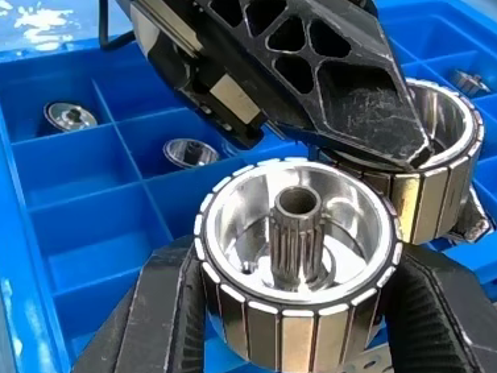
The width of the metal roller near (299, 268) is three centimetres.
